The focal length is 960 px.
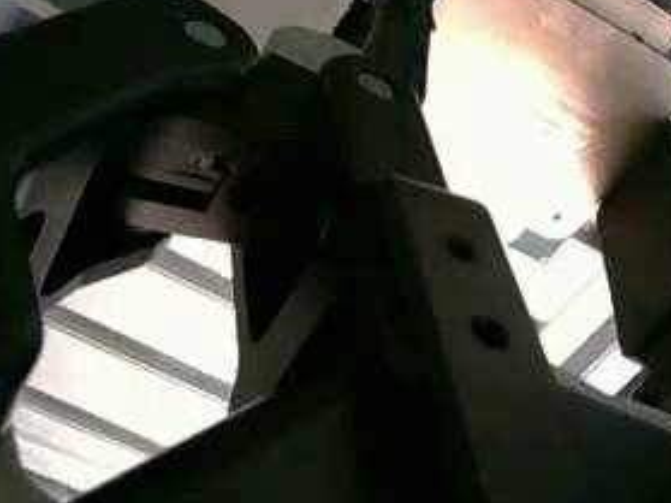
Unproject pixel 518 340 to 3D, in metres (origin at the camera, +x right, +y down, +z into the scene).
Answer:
(0.016, 0.008, 0.083)

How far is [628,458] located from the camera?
8.4 centimetres

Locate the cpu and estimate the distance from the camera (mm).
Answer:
(544, 99), 147 mm

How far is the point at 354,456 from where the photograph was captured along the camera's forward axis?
7.7 cm

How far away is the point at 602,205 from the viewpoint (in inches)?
6.20

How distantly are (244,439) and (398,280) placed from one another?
1.9cm

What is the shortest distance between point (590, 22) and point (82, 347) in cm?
22.8

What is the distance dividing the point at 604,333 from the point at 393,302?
22.5cm

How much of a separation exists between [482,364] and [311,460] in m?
0.015

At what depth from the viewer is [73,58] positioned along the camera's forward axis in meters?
0.098

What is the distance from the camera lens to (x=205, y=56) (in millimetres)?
106

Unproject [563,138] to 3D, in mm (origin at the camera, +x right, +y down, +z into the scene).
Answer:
(37, -18, 151)

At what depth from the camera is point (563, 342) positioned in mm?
297

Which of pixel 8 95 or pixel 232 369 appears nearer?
pixel 8 95

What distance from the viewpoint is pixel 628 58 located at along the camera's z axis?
141 mm

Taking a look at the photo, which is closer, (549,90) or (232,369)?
(549,90)

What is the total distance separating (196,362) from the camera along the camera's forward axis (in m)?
0.322

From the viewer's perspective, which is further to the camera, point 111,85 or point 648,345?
point 648,345
